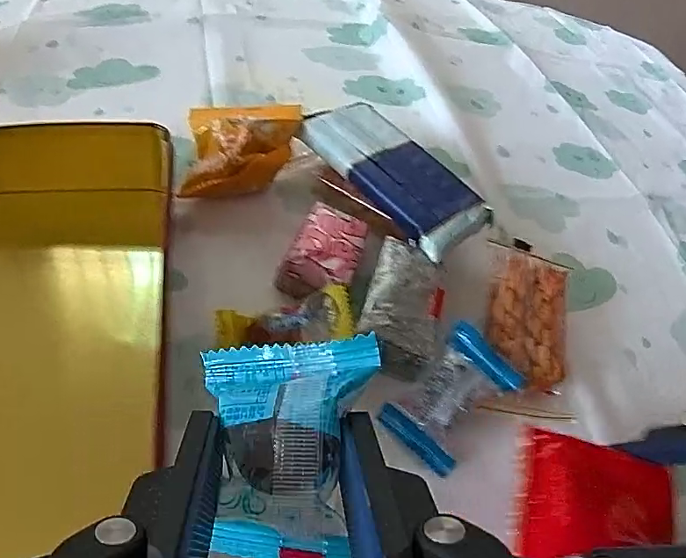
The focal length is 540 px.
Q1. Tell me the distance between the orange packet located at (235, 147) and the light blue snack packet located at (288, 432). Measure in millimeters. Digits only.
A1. 203

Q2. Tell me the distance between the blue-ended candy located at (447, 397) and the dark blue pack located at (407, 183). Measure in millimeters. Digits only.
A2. 118

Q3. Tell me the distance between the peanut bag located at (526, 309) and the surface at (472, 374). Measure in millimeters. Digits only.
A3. 59

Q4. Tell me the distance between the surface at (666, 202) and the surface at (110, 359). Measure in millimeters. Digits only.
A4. 453

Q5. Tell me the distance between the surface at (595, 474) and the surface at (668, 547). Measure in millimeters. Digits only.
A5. 47

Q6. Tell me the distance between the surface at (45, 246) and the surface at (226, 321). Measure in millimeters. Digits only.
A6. 110

